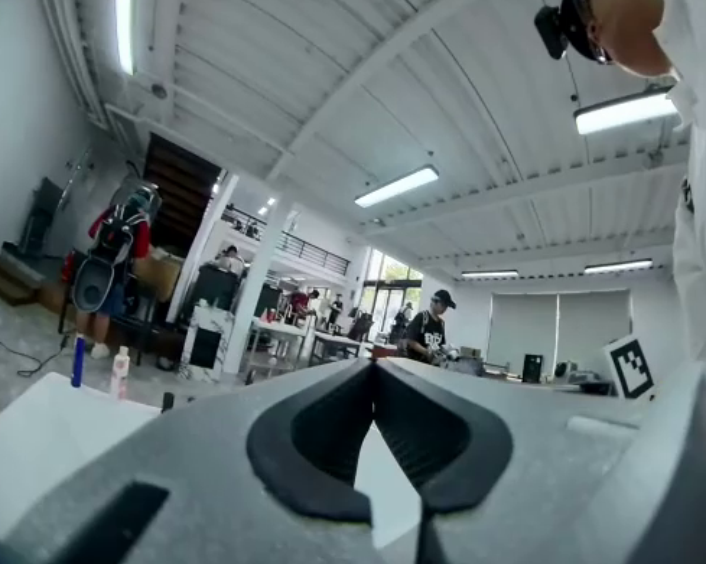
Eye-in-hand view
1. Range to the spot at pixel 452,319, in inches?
231.9 inches, roughly.
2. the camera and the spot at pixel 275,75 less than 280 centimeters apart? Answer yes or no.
yes
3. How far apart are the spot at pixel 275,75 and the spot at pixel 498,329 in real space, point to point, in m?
It comes to 6.825 meters.
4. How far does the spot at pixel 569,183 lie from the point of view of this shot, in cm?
About 143.0 centimeters.
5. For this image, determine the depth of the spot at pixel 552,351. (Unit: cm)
Close to 402.3 centimeters.
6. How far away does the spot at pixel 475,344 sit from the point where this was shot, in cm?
532.6 centimeters from the camera.
